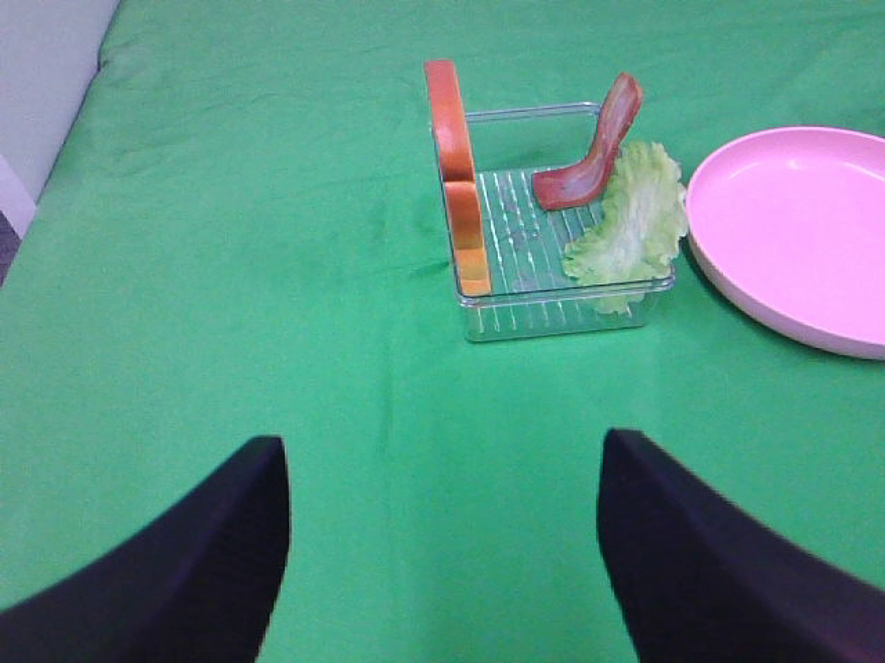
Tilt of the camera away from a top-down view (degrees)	38
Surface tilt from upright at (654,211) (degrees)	11
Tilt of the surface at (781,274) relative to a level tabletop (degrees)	6
